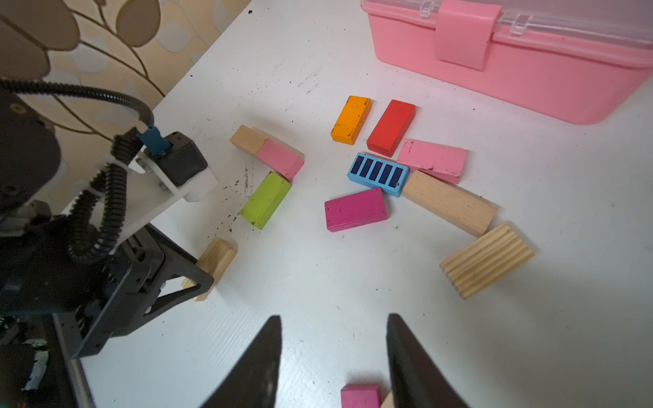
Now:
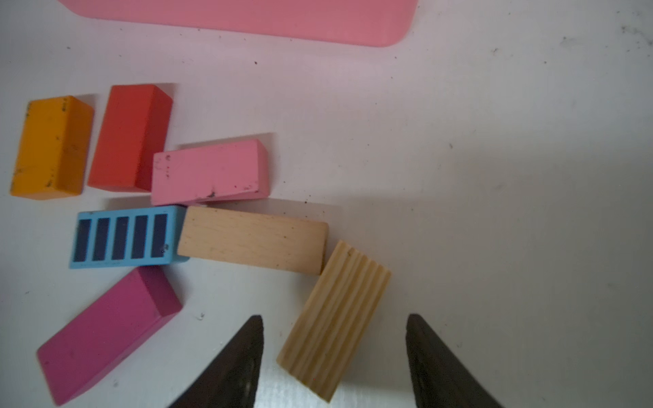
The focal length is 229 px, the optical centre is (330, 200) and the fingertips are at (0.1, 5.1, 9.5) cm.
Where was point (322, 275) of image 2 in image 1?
[484, 235]
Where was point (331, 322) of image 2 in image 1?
[482, 260]
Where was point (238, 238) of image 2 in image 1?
[439, 195]
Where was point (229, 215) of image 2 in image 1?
[437, 182]
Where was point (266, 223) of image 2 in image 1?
[459, 194]
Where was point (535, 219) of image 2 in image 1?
out of view
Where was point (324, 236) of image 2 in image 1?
[492, 216]
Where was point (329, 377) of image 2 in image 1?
[473, 284]
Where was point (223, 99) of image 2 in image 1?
[446, 123]
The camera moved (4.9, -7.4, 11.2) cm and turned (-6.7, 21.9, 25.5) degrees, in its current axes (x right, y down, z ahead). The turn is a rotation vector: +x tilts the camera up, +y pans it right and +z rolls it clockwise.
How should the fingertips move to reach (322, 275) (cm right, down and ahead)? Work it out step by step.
In image 1: (484, 235)
Lens distortion: small
Without the rotation = (484, 235) rotated by (6.7, -21.9, -25.5) degrees = (376, 164)
Shift in y = 164 - 275 = -111 px
Pixels from centre = 164 - 200 = -36 px
Depth = (focal length * move down - pixels from centre * move ahead) / shift = (229 * (-7.4) - (-36) * 11.2) / (-111) = (-1694.6 - (-403.2)) / (-111) = -1291.4 / (-111) = 11.6 cm
Right of the camera ≈ -0.4 cm
Down from the camera ≈ 3.6 cm
Offset = (right, down, depth) - fingertips = (-0.4, 3.6, 11.6) - (0.1, 5.1, 9.5) = (-0.5, -1.5, 2.1) cm
Between the fingers? no
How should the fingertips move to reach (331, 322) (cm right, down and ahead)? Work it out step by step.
In image 1: (482, 260)
Lens distortion: small
Without the rotation = (482, 260) rotated by (6.7, -21.9, -25.5) degrees = (382, 184)
Shift in y = 184 - 322 = -138 px
Pixels from centre = 184 - 200 = -16 px
Depth = (focal length * move down - pixels from centre * move ahead) / shift = (229 * (-7.4) - (-16) * 11.2) / (-138) = (-1694.6 - (-179.2)) / (-138) = -1515.4 / (-138) = 11.0 cm
Right of the camera ≈ 0.0 cm
Down from the camera ≈ 5.4 cm
Offset = (right, down, depth) - fingertips = (0.0, 5.4, 11.0) - (0.1, 5.1, 9.5) = (-0.1, 0.3, 1.5) cm
Between the fingers? maybe
